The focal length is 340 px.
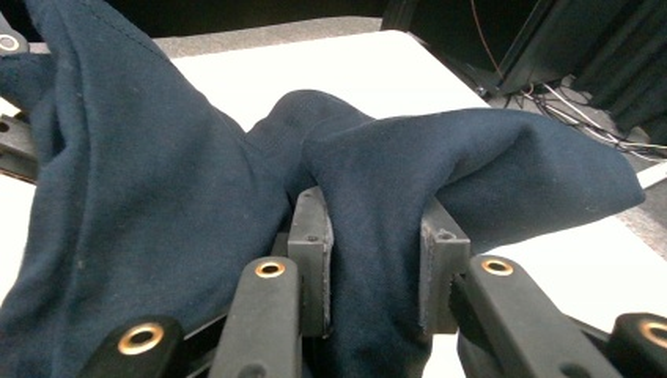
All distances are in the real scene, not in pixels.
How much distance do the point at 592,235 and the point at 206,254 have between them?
35.9cm

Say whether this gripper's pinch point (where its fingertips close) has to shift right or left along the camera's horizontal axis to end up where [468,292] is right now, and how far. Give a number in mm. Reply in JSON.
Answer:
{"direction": "right", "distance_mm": 17}

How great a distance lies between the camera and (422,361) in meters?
0.085

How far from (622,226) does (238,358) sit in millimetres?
412

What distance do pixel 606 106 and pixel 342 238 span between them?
2246 mm

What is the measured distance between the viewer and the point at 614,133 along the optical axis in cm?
166.6

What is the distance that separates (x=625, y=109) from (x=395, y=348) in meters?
2.184

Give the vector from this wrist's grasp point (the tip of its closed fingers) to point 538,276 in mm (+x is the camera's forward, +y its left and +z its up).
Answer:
(168, -161, -66)

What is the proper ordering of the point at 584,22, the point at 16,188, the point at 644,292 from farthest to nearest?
1. the point at 584,22
2. the point at 644,292
3. the point at 16,188

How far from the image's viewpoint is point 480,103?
418 mm

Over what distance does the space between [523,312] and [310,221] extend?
48 mm

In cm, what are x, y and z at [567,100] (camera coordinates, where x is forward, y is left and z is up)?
(177.8, -122.6, 46.4)

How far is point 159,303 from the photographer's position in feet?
0.263

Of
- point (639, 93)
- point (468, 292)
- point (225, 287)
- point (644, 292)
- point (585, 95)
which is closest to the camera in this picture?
point (468, 292)

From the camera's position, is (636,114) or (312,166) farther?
(636,114)

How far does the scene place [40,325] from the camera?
0.225ft

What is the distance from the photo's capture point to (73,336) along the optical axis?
7.0 cm

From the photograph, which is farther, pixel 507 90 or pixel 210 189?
pixel 507 90

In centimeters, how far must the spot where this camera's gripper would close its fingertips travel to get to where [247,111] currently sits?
25.7

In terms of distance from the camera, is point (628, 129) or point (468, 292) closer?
point (468, 292)

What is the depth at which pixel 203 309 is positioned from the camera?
83 millimetres

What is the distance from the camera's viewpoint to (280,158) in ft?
0.430

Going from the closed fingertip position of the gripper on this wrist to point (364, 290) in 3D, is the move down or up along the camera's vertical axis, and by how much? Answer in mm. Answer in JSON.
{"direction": "down", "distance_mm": 18}

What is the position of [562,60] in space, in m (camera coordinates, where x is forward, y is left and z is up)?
(1.620, -1.095, 0.611)

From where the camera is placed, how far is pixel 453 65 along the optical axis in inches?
60.18

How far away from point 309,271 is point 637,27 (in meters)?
2.182

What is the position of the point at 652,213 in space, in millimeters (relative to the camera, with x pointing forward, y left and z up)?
(1370, -1287, -100)
